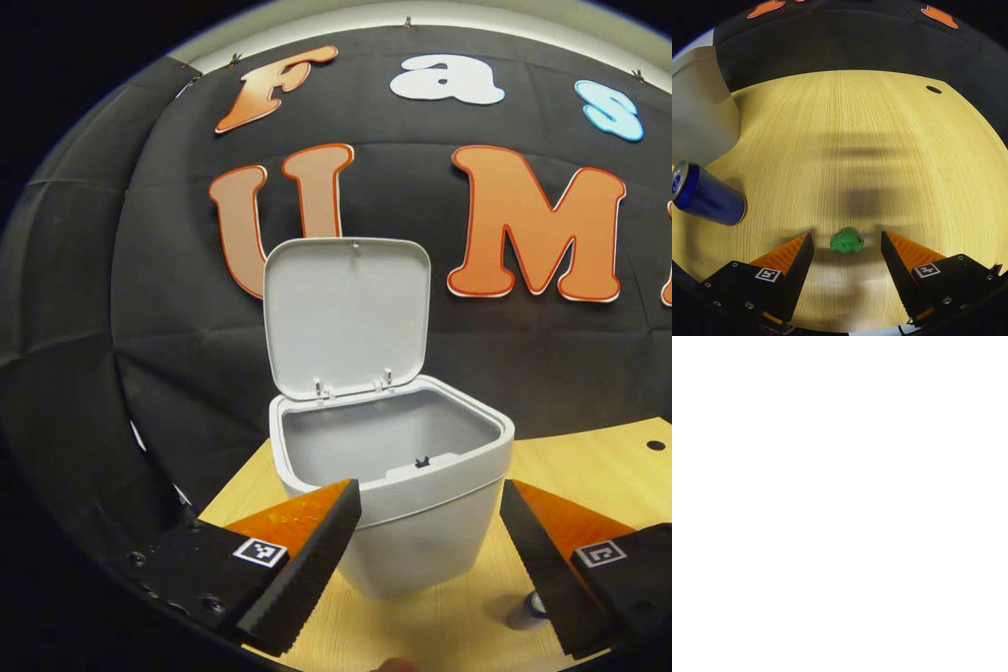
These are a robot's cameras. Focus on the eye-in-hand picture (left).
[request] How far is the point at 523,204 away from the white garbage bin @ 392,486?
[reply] 57.6 centimeters
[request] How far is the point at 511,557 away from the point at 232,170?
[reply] 103.8 centimeters
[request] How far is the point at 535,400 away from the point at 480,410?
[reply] 41.2 centimeters
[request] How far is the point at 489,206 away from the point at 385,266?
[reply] 28.4 centimeters
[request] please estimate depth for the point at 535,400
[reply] 58.4 centimeters
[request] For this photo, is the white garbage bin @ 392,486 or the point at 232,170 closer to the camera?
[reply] the white garbage bin @ 392,486
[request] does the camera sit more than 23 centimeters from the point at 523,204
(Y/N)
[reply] Y
